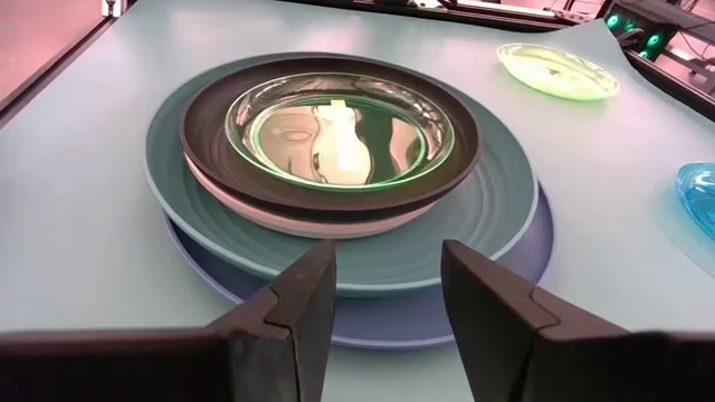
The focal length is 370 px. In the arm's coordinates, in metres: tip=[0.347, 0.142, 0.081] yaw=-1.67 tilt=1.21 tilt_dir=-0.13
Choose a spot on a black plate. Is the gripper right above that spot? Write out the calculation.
Black plate: pixel (296, 201)
Where the gripper would land: (360, 393)
Gap right in the picture ≈ -0.040 m
Gap up in the picture ≈ 0.074 m
Picture right, in the arm's axes = (cos(yaw), sin(yaw)) = (cos(-1.67), sin(-1.67)) = (-0.099, -0.995)
Picture up, in the arm's axes = (-sin(yaw), cos(yaw)) = (0.995, -0.099)
Move = gap right × picture right + gap up × picture up = -0.040 × (-0.099, -0.995) + 0.074 × (0.995, -0.099) = (0.078, 0.032) m
New position = tip + move = (0.347, 0.142) + (0.078, 0.032) = (0.425, 0.174) m
Length of the move = √(0.078² + 0.032²) = 0.084 m
Lined up (within 0.02 m)? 0.084 ≥ 0.02, so no
